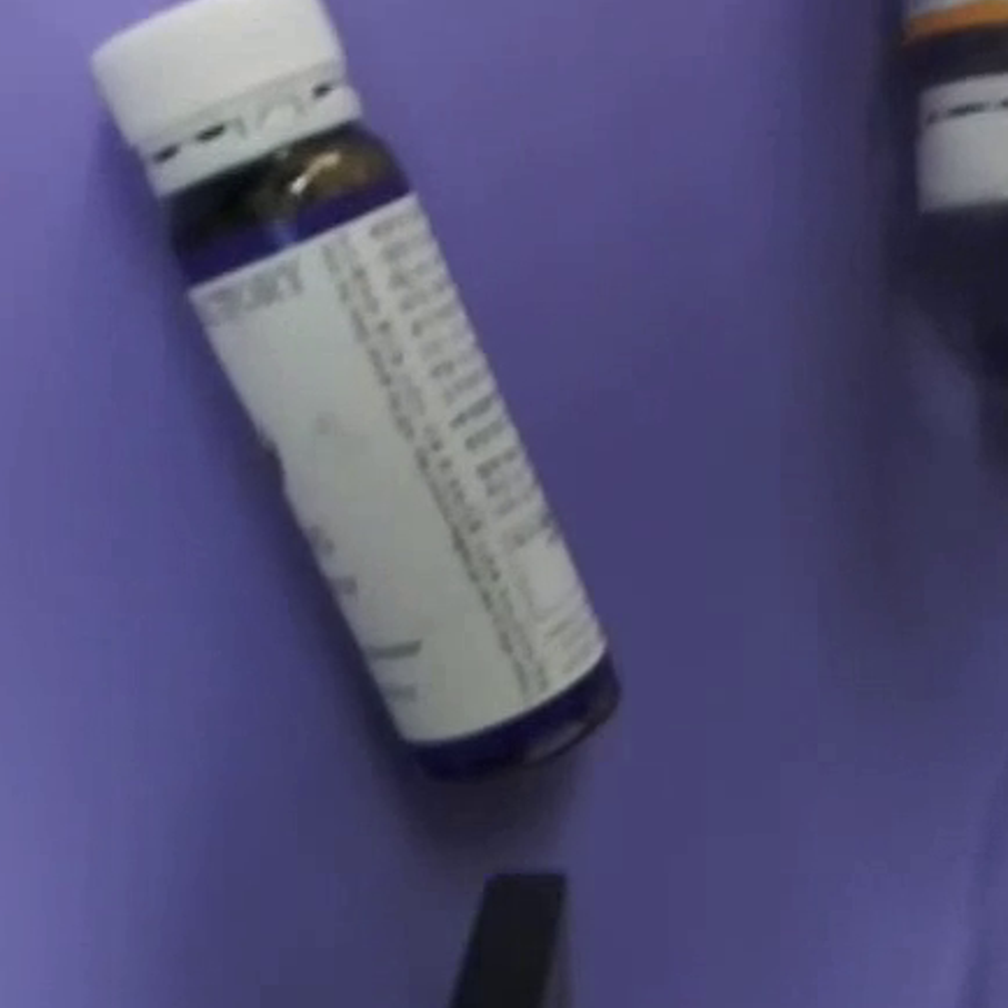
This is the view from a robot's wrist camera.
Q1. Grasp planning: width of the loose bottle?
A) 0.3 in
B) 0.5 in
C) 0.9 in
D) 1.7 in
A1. C) 0.9 in

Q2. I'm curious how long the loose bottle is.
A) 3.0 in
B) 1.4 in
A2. A) 3.0 in

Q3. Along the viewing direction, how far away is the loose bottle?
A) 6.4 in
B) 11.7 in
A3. A) 6.4 in

